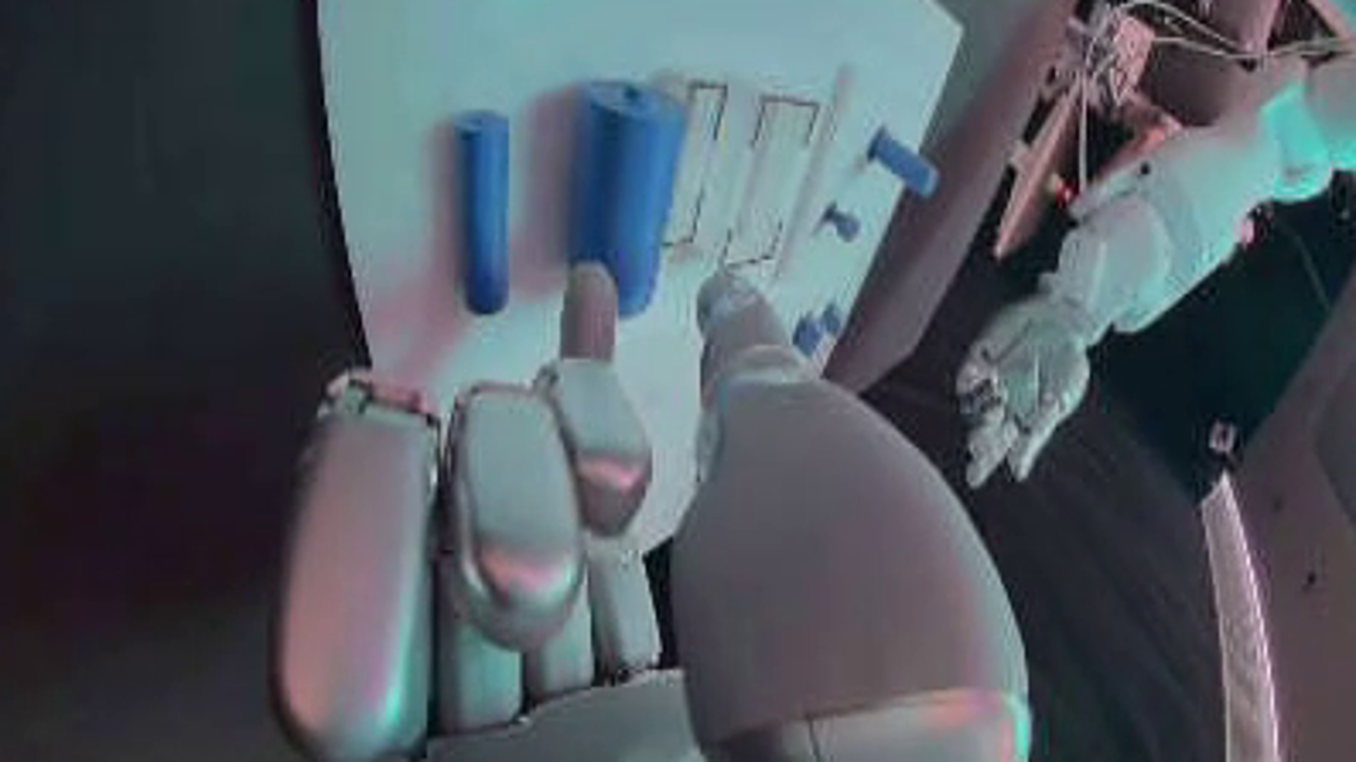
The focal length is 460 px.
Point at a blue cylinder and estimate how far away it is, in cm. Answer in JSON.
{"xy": [630, 141], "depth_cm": 12.4}
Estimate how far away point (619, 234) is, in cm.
14.2
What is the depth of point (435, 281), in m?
0.137
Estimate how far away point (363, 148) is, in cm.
9.9
